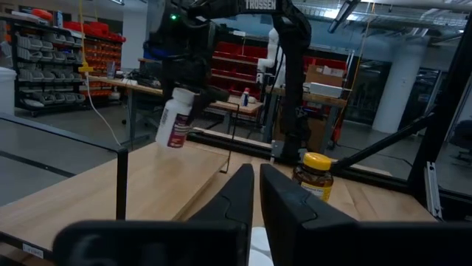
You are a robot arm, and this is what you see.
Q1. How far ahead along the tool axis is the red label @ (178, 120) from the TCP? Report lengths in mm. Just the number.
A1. 397

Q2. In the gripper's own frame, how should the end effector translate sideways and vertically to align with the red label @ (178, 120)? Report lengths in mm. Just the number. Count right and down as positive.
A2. (-138, 89)

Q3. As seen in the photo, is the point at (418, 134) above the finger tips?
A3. yes

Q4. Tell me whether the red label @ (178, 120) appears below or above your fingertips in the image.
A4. above

